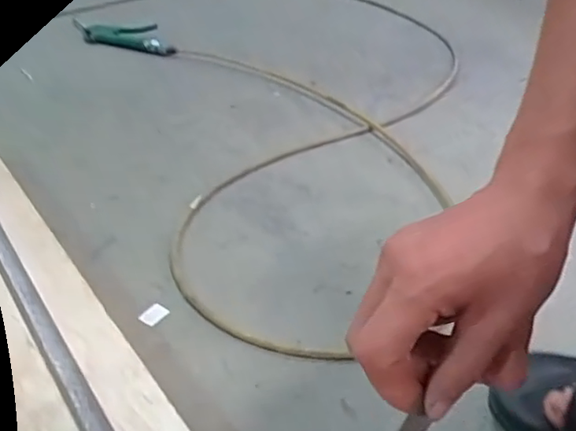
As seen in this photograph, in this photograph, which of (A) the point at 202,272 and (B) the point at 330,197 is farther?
(B) the point at 330,197

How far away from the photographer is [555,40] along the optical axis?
0.295 meters

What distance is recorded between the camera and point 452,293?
0.261 metres

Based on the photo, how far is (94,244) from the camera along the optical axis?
24.36 inches

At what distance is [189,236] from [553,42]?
0.429 meters

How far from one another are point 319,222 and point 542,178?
1.384 feet

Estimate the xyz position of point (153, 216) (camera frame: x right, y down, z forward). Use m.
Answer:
(-0.151, 0.001, 0.675)

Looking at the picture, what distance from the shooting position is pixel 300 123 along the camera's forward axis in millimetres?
852

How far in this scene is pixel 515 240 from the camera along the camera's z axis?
0.263 m

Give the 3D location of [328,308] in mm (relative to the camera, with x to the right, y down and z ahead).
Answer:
(39, 90, 582)

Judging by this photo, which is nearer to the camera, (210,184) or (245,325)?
(245,325)

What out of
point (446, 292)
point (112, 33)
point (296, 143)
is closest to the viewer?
point (446, 292)

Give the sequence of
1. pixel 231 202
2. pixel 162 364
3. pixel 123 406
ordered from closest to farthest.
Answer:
pixel 123 406, pixel 162 364, pixel 231 202

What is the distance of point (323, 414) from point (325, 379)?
0.110ft

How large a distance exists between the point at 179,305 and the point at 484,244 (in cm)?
35.7

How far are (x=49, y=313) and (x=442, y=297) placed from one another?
30.6cm

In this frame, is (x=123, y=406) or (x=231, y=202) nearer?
(x=123, y=406)

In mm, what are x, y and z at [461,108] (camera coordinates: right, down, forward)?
(275, -170, 955)

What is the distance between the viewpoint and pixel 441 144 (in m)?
0.854

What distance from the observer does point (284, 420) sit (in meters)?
0.471

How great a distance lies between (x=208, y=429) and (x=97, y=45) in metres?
0.758

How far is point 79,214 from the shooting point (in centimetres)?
64.6

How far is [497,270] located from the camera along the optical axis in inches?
10.35
